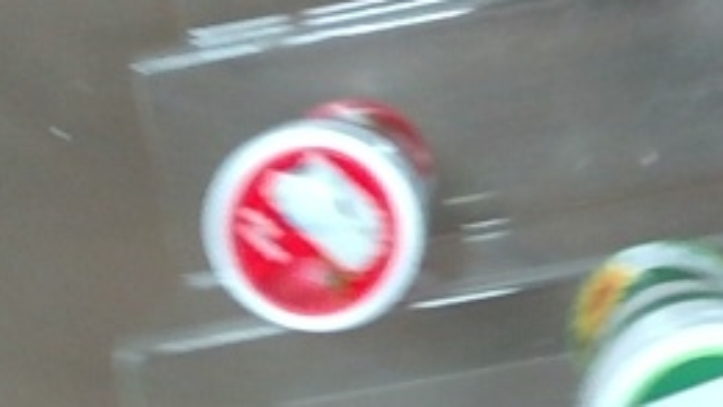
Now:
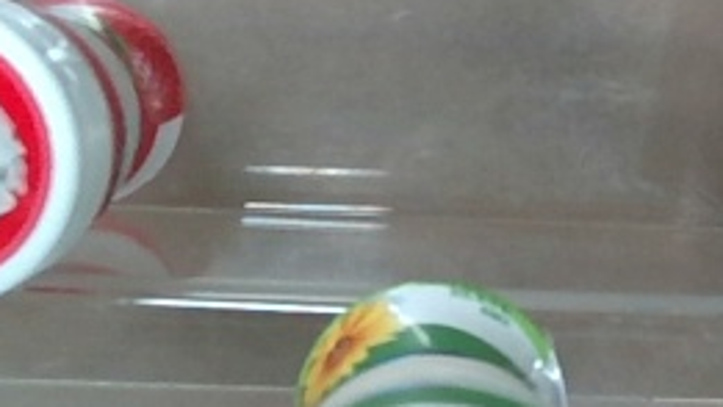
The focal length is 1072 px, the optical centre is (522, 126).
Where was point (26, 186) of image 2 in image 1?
[386, 235]
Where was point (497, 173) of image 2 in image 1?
[649, 163]
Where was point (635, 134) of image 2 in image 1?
out of view
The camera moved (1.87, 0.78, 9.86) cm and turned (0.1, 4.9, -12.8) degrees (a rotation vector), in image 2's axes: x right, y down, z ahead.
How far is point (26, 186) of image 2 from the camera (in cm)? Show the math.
Same point in image 1: (386, 235)
Lens distortion: small
Corrected for the turn = (386, 235) rotated by (-0.1, -4.9, 12.8) degrees = (271, 195)
Parallax in x = 271 - 26 = 245 px
Pixels from centre = 271 - 522 = -251 px
Depth = (focal length * move right - pixels from centre * move ahead) / parallax = (1072 * 1.87 - (-251) * 9.86) / 245 = (2004.64 - (-2474.86)) / 245 = 4479.5 / 245 = 18.3 cm
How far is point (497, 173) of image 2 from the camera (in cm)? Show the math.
Same point in image 1: (649, 163)
Lens distortion: small
Corrected for the turn = (649, 163) rotated by (-0.1, -4.9, 12.8) degrees = (546, 182)
Parallax in x = 546 - 497 = 49 px
Pixels from centre = 546 - 522 = 24 px
Depth = (focal length * move right - pixels from centre * move ahead) / parallax = (1072 * 1.87 - 24 * 9.86) / 49 = (2004.64 - 236.64) / 49 = 1768 / 49 = 36.1 cm
